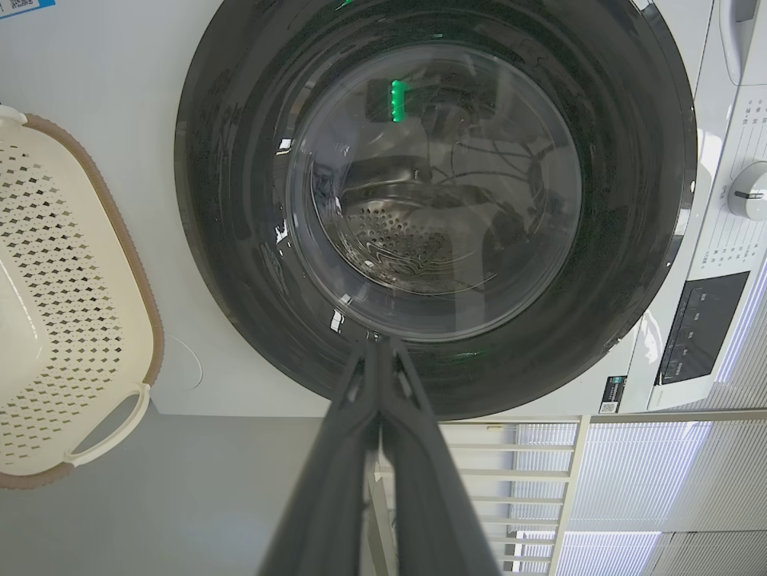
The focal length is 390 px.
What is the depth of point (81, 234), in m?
0.385
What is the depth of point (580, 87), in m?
0.307
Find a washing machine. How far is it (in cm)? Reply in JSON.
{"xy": [417, 170], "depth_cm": 38.4}
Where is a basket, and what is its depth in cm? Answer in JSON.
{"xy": [23, 334], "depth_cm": 39.7}
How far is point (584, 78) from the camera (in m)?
0.302
